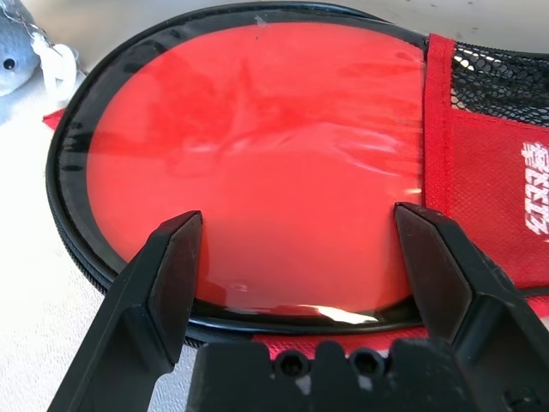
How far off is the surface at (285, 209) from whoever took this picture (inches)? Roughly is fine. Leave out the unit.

5

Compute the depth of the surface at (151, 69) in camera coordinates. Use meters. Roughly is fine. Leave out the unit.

0.18

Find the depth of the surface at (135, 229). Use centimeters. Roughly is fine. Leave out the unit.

13

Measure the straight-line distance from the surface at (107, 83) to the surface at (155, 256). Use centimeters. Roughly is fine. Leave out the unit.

12

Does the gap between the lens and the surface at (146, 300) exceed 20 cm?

no

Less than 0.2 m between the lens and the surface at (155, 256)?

yes

